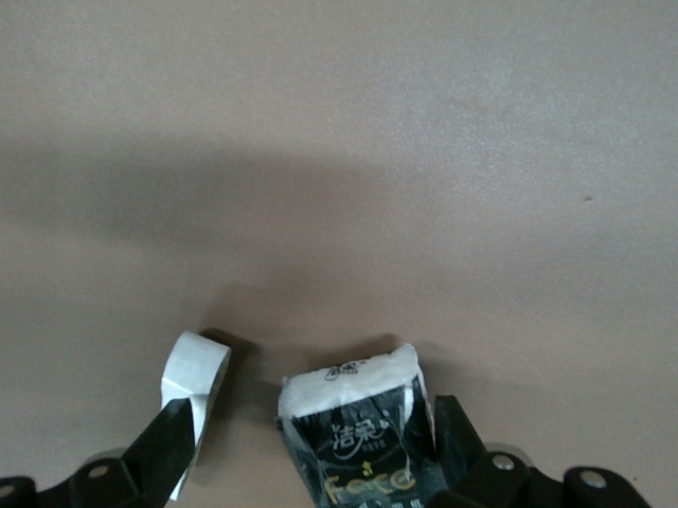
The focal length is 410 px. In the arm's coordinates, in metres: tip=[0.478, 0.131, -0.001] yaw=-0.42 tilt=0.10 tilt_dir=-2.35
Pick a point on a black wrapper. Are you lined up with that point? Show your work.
Black wrapper: pixel (354, 446)
Where the gripper would land: (314, 404)
Error right in the image ≈ 0.016 m
Error up in the image ≈ 0.002 m
Image right, in the arm's axes = (cos(yaw), sin(yaw)) = (cos(-0.42), sin(-0.42)) = (0.913, -0.408)
Image up, in the arm's axes = (-sin(yaw), cos(yaw)) = (0.408, 0.913)
Move = error right × image right + error up × image up = 0.016 × (0.913, -0.408) + 0.002 × (0.408, 0.913) = (0.015, -0.005) m
Target = tip + move = (0.478, 0.131) + (0.015, -0.005) = (0.493, 0.126) m
Distance to move = √(0.015² + (-0.005)²) = 0.016 m
Lined up (within 0.02 m)? 0.016 < 0.02, so yes
